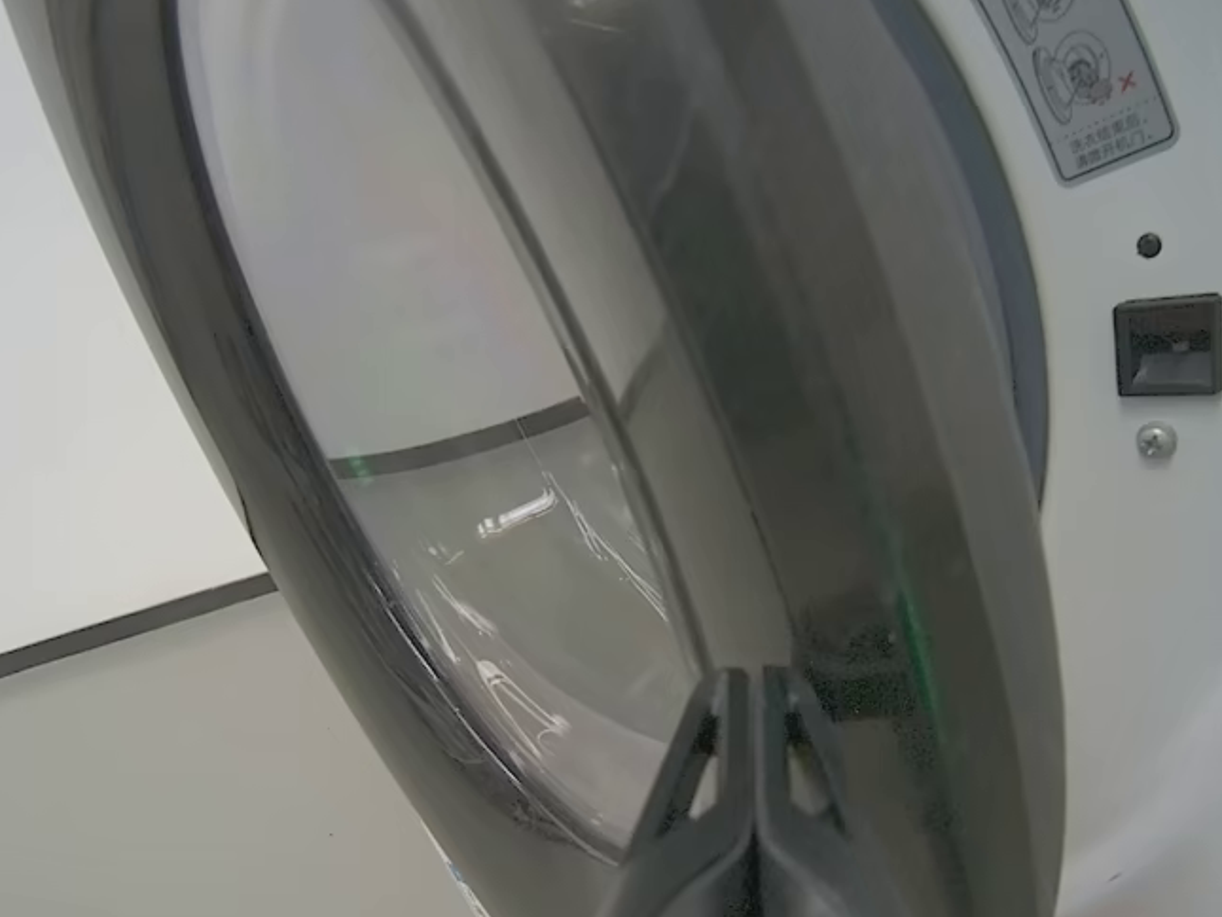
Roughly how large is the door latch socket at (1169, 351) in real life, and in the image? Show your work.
Physical span ~ 2.1 cm
Opposite edges: (1167, 298), (1172, 396)
Span in the image = sqrt((1172 - 1167)**2 + (396 - 298)**2) = 98 px
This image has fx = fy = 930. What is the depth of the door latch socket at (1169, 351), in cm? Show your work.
Depth = focal length * physical span / span in the image = 930 * 2.1 / 98 = 19.9 cm
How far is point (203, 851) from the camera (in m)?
0.944
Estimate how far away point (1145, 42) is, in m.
0.170
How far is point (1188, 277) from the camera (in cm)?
18.6
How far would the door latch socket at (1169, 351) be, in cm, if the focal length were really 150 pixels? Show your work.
Depth = focal length * physical span / span in the image = 150 * 2.1 / 98 = 3.2 cm
